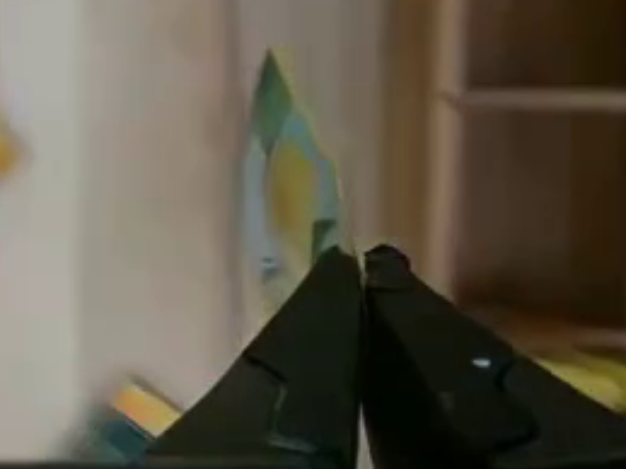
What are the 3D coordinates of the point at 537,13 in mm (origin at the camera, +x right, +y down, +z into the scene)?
(80, -79, 276)

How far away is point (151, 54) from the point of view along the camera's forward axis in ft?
0.84

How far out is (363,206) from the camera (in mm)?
283

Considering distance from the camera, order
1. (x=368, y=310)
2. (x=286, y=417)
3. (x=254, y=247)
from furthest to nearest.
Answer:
(x=254, y=247) → (x=368, y=310) → (x=286, y=417)

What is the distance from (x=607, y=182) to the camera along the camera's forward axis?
10.63 inches

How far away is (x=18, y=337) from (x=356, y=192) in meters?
0.12

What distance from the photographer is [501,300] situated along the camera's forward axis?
29.3 cm

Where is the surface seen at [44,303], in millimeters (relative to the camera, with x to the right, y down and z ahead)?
(-90, 23, 264)

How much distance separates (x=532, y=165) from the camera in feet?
0.94

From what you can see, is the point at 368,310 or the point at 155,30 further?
the point at 155,30

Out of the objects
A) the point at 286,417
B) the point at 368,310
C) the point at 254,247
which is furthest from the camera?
the point at 254,247

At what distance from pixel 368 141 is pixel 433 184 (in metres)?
0.05

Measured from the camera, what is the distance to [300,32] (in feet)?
0.88

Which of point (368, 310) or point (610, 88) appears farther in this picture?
point (610, 88)

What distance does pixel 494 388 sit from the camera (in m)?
0.07

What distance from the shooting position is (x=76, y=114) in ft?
0.84

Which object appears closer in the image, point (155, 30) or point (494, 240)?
point (155, 30)

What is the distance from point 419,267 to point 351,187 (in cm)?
4.7

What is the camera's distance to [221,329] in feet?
0.92

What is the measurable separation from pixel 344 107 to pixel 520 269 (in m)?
0.09

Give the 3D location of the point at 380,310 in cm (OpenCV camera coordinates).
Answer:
(0.7, 0.8, 8.8)

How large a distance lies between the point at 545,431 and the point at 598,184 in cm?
23.0

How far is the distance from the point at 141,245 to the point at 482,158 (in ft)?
0.41
